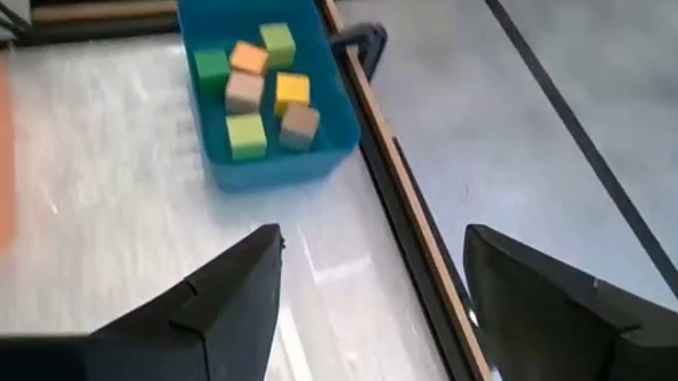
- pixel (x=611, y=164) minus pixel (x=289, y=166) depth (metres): 1.30
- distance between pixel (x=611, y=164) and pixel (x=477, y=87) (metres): 0.57
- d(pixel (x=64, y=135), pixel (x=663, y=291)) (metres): 1.75
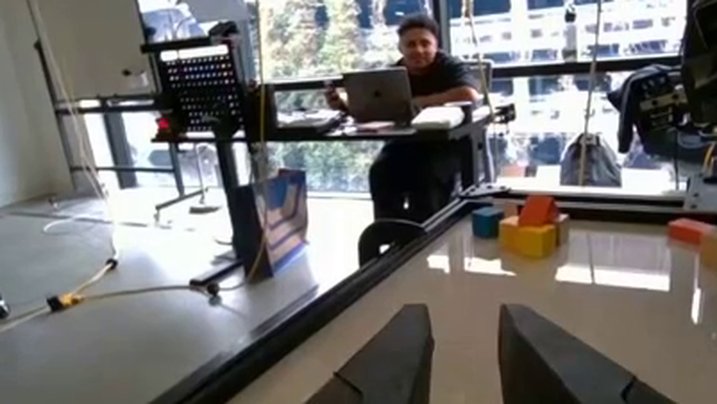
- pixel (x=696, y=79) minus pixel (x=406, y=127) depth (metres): -1.78
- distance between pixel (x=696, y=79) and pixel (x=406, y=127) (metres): 1.80
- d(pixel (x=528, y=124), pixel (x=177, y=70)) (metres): 2.07
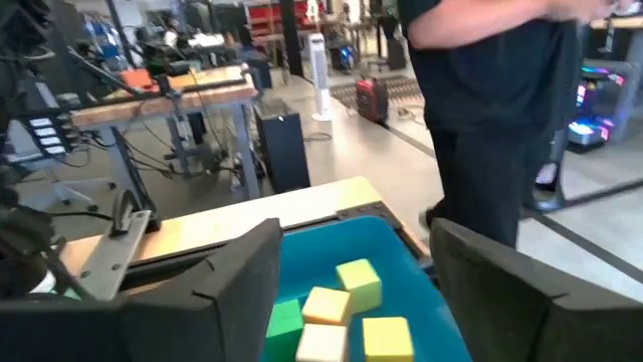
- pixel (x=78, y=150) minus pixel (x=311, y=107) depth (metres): -2.42
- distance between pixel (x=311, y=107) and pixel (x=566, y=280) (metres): 3.98
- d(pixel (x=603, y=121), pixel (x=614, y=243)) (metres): 1.29
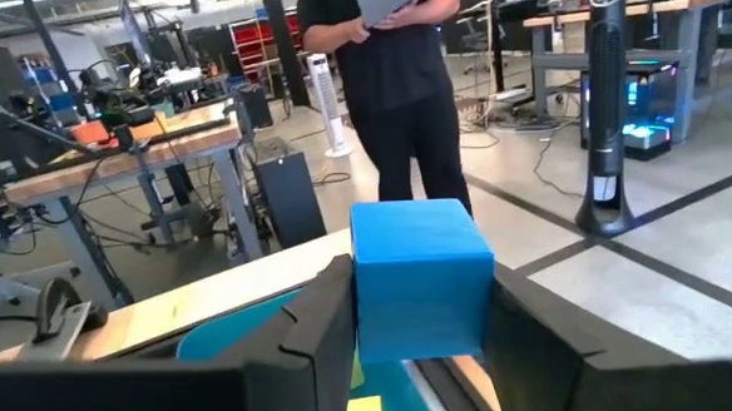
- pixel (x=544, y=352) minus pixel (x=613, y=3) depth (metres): -1.39
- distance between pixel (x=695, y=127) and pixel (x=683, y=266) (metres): 1.63
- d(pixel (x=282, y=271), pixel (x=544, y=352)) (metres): 0.41
